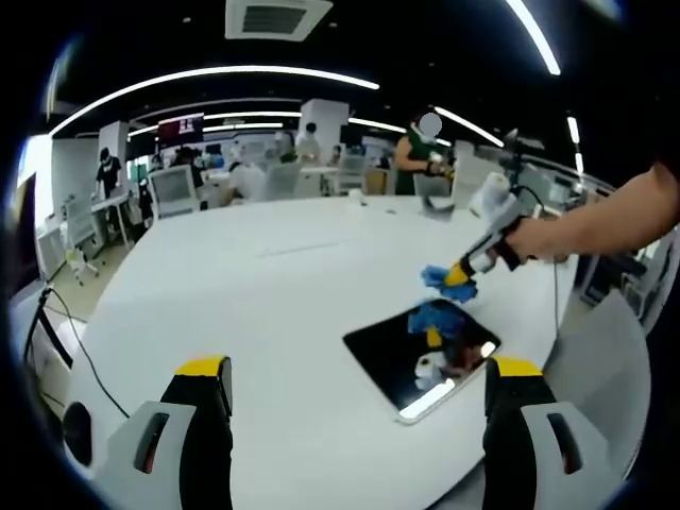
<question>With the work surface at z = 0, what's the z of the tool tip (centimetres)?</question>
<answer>14.5</answer>
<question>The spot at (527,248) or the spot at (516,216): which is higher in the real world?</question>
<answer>spot at (516,216)</answer>
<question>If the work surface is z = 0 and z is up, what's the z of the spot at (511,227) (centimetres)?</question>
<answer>18.4</answer>
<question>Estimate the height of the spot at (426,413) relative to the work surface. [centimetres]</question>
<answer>0.0</answer>
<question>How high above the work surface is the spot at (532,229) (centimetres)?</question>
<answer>19.1</answer>
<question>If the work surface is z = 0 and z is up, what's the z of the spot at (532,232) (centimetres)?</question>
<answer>18.8</answer>
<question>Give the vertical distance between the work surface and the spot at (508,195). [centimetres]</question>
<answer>23.0</answer>
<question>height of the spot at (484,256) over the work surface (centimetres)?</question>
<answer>13.1</answer>
